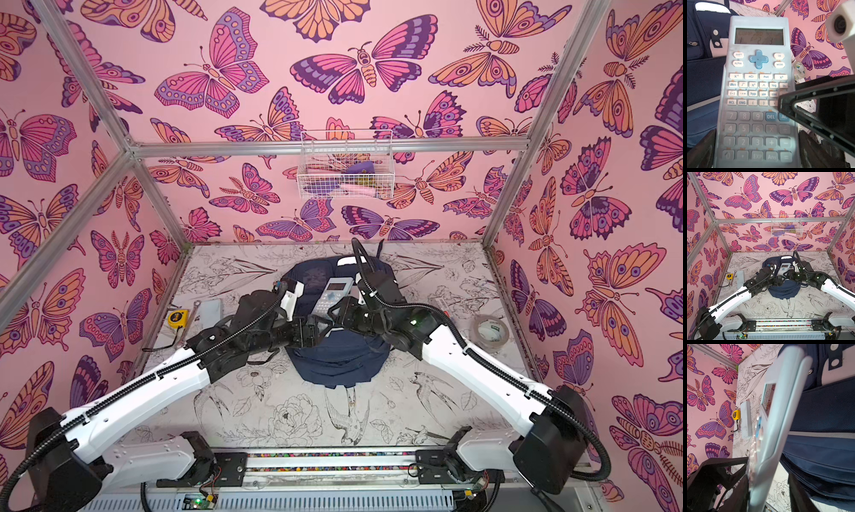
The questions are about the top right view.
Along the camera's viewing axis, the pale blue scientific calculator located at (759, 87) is 10 cm out.
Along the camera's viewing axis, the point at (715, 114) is 19 cm out.
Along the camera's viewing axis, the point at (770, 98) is 10 cm out.
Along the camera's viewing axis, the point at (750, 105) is 9 cm out.
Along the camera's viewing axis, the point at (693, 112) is 17 cm out.
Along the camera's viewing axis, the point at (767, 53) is 11 cm out.
